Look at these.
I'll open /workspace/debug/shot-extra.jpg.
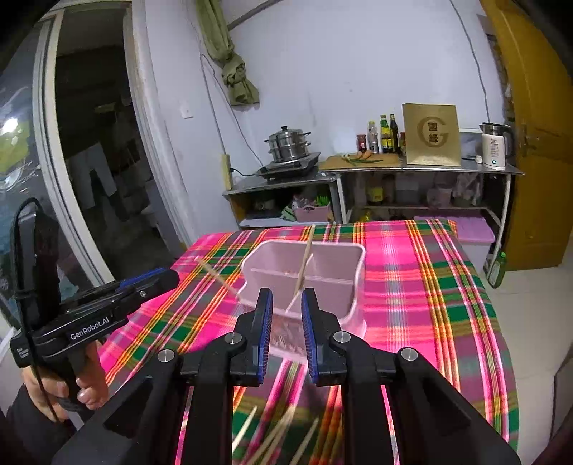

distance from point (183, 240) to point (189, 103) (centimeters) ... 88.4
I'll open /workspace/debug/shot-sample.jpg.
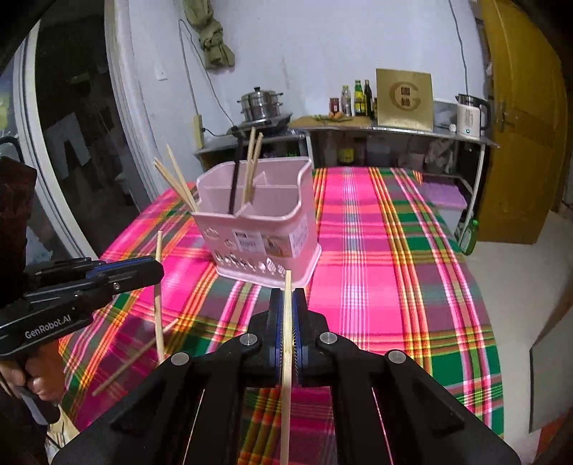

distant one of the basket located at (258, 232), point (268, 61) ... point (268, 61)
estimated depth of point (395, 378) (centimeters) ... 5.4
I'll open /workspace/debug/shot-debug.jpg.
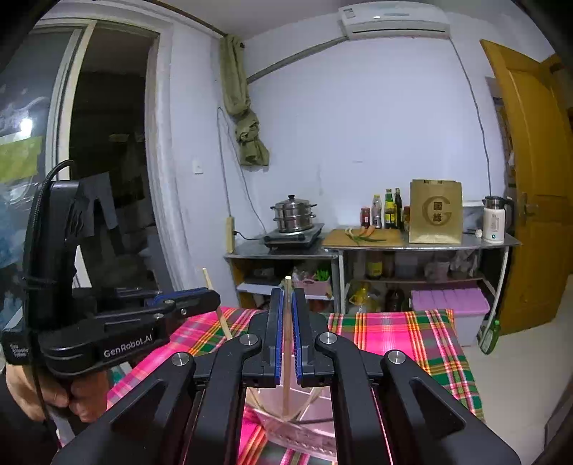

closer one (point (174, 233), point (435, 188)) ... point (435, 188)
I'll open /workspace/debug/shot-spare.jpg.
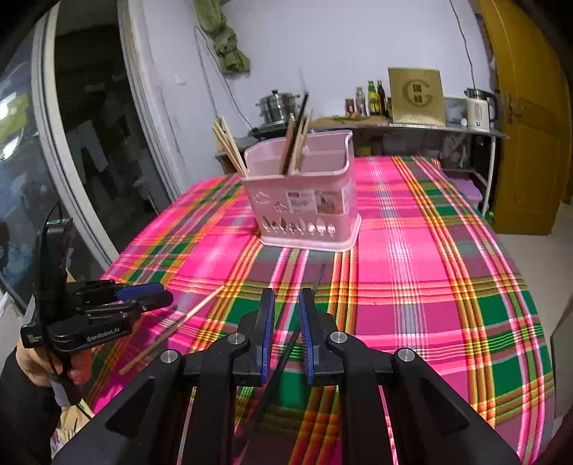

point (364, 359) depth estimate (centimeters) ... 6.4
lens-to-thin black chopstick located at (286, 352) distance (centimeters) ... 18.9
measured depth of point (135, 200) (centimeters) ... 261.7
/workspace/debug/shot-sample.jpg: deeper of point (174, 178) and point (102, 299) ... point (174, 178)
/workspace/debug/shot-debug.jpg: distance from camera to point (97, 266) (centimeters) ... 210.6
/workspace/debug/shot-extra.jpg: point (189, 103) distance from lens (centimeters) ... 105.6
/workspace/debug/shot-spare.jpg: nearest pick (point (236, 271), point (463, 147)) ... point (236, 271)
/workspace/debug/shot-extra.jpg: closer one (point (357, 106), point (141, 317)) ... point (141, 317)
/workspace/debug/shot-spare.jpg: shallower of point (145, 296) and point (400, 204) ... point (145, 296)
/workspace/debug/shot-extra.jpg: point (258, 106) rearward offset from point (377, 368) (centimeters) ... 139.7
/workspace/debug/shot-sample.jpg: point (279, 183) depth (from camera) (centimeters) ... 29.1
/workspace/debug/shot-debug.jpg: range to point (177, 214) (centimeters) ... 112.4
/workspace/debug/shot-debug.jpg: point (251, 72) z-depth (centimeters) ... 142.1
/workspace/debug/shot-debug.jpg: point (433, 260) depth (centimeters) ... 121.8
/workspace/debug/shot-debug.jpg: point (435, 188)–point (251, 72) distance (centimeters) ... 162.3
